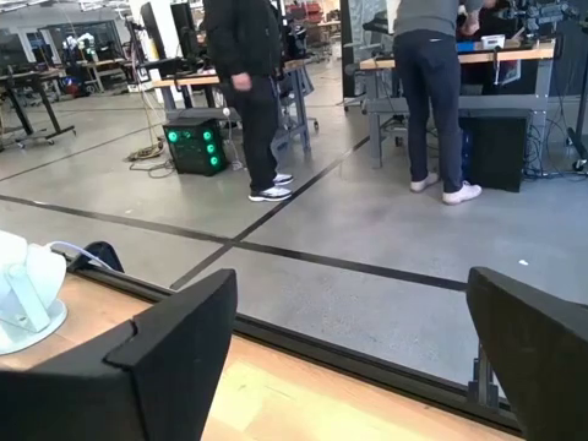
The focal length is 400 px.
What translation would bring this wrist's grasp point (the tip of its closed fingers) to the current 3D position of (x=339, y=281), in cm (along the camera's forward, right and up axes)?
(187.7, 21.5, -28.5)

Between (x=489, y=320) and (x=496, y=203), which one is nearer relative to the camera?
(x=489, y=320)

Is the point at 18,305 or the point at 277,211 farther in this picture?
the point at 277,211

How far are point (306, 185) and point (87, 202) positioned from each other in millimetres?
1933

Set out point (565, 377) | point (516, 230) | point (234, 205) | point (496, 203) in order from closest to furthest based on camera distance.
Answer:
point (565, 377) < point (516, 230) < point (496, 203) < point (234, 205)

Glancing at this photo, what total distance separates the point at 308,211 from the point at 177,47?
8.487 ft

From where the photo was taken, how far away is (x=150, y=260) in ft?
8.16

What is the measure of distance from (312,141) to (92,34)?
12.742 feet

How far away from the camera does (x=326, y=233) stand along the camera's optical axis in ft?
7.97

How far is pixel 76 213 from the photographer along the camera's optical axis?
3339 millimetres

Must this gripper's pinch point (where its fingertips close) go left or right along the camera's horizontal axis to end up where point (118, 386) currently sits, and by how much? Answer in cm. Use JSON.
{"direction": "left", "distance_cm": 4.2}

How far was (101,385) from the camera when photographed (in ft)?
0.18

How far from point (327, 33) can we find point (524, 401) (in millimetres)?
6837

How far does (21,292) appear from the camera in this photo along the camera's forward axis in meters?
0.53

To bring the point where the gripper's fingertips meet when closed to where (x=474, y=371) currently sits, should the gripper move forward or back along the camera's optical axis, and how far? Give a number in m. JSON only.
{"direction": "forward", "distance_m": 0.247}

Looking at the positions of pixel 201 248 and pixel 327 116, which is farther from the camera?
pixel 327 116

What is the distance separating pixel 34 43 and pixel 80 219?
3.68 m

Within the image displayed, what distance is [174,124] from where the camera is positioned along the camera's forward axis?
3.72 meters

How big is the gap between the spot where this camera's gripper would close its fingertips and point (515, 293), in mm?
39

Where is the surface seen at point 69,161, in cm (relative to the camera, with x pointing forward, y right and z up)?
(493.9, -270.0, 71.7)

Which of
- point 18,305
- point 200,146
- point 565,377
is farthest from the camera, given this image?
point 200,146

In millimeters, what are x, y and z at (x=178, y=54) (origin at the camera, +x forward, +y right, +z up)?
(4142, -1182, 1707)

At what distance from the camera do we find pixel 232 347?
485 millimetres

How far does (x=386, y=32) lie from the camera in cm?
283.4

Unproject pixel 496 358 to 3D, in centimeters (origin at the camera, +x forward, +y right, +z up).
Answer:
(9.0, 4.8, -3.2)

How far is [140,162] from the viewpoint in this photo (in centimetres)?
444.3

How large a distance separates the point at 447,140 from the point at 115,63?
17.471 feet
